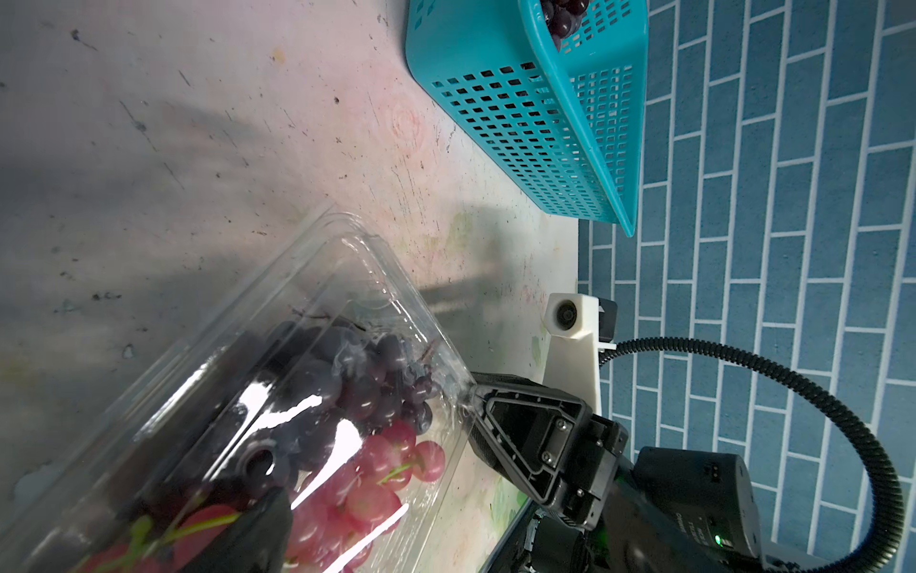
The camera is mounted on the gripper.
my fingertips and the basket @ x=534, y=123: how far apart in millimetres? No need to be exact.
=> 229
